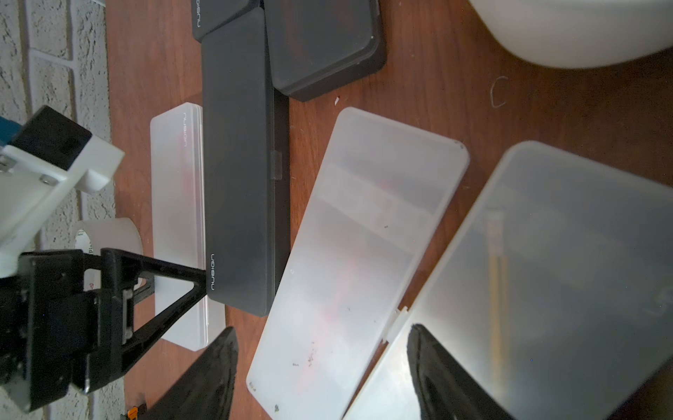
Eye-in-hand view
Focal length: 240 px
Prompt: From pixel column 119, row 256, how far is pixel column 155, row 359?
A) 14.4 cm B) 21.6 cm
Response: B

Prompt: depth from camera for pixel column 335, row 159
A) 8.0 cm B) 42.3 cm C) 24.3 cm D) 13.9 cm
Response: D

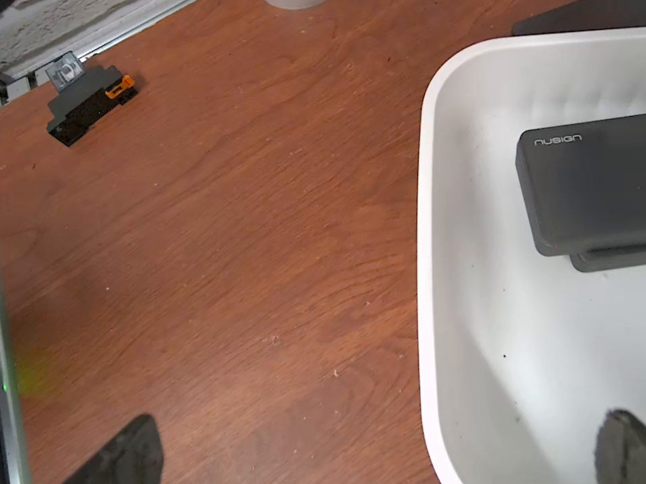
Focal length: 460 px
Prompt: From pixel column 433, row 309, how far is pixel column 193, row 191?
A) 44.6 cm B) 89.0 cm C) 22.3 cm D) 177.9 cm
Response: C

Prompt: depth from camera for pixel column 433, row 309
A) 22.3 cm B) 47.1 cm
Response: A

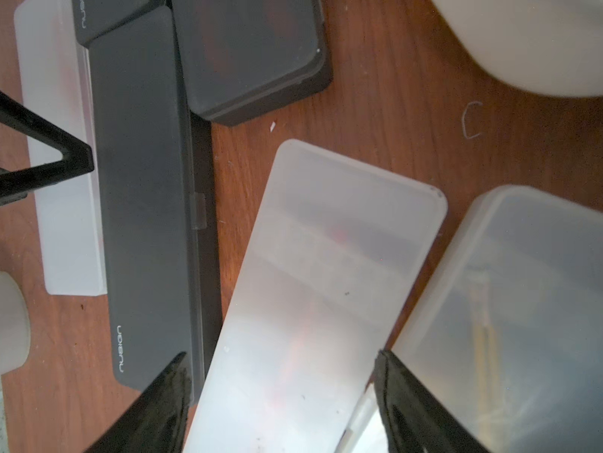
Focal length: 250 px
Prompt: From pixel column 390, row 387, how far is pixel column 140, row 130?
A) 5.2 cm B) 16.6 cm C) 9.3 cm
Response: B

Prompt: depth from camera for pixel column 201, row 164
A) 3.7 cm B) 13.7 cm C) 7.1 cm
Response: B

